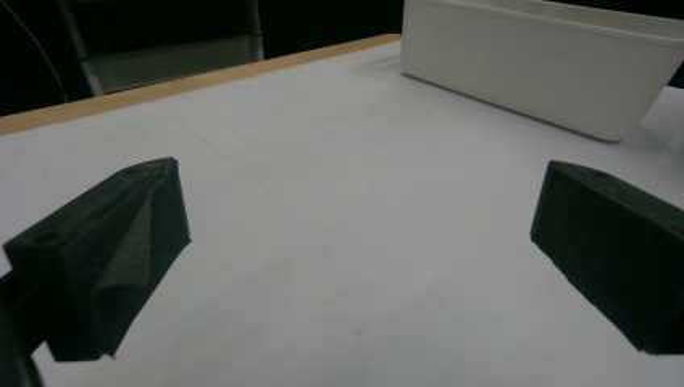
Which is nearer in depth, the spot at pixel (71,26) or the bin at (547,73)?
The bin at (547,73)
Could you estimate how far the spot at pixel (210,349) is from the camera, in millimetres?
159 mm
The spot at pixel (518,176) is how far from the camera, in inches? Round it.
11 in
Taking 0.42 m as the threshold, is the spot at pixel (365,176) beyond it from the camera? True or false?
False
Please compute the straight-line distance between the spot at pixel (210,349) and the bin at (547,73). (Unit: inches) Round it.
14 in
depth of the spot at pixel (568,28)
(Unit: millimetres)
305 mm
